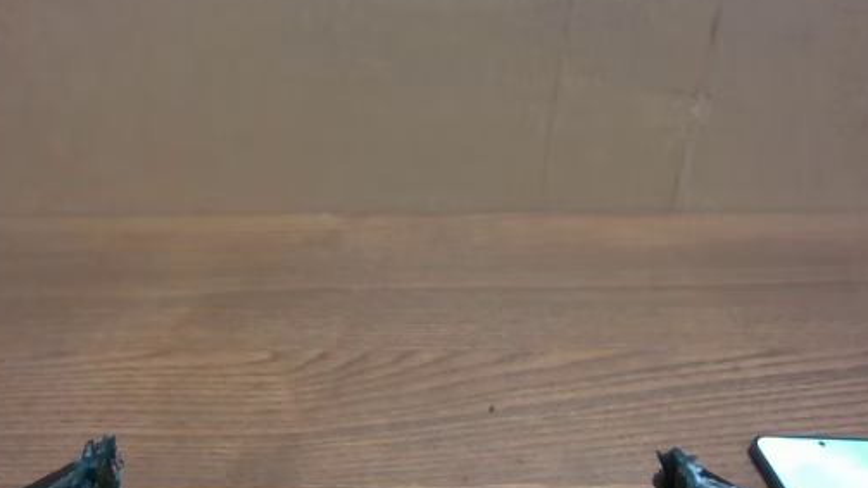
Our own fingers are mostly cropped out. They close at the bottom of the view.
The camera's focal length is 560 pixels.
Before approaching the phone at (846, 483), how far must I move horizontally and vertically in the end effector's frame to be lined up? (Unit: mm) right 236 mm; down 146 mm
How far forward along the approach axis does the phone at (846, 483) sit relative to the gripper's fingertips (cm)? approx. 14.4 cm
